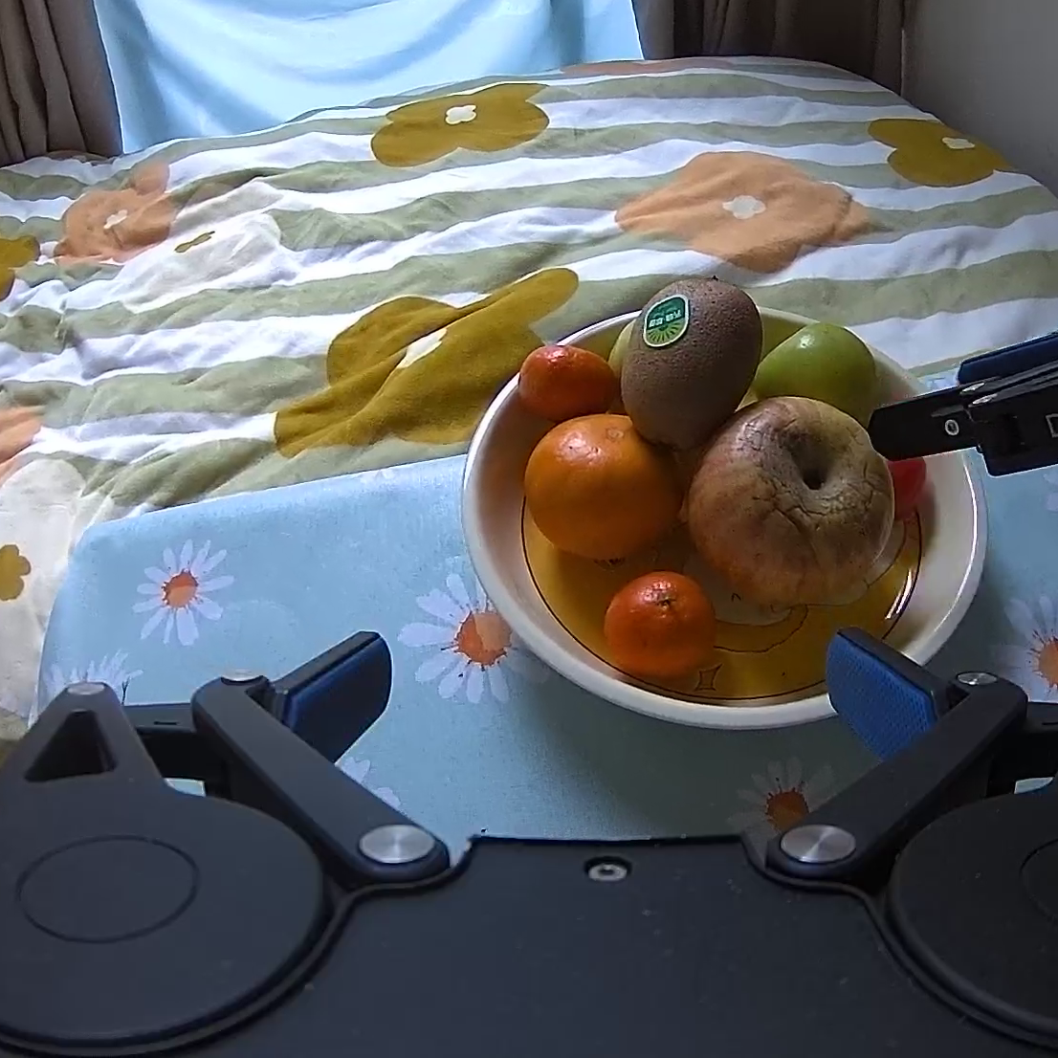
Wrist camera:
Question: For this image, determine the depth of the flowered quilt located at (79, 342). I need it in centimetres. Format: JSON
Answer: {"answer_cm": 70.4}

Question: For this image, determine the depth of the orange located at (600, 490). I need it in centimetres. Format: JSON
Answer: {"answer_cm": 24.0}

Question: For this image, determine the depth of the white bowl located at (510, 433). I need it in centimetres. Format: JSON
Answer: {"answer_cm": 28.1}

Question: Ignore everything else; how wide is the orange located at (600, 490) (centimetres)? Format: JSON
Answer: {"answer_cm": 5.3}

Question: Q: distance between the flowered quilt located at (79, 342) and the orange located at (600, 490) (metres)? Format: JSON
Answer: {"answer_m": 0.825}

